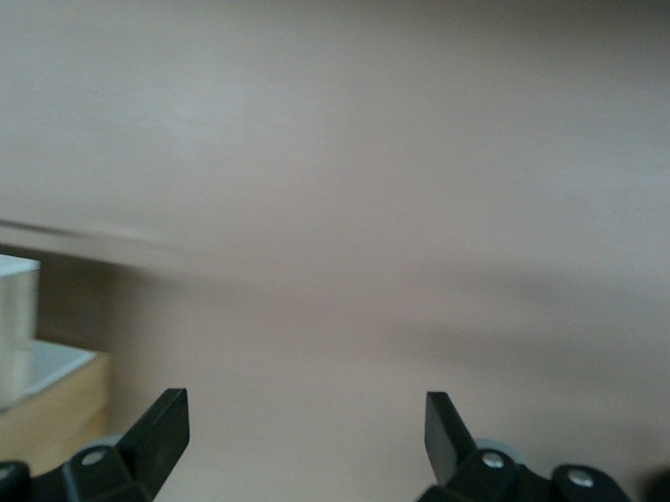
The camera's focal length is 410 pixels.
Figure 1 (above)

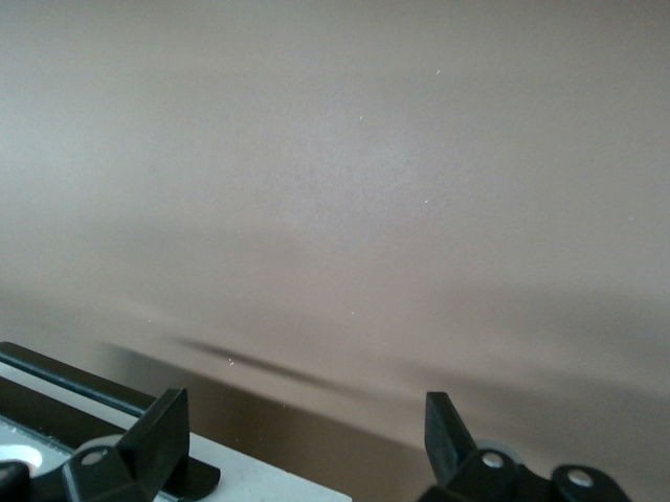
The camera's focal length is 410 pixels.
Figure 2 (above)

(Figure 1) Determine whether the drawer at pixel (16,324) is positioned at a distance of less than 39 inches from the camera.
yes
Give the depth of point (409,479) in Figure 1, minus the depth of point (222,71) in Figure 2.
7.3 inches
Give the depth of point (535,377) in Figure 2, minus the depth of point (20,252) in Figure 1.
-9.6 inches
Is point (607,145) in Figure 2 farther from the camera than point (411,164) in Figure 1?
no
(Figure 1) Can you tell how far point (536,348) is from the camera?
about 19.0 inches
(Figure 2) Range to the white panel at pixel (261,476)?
about 8.2 inches
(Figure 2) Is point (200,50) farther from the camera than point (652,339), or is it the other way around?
point (200,50)
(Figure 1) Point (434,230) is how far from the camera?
about 18.4 inches
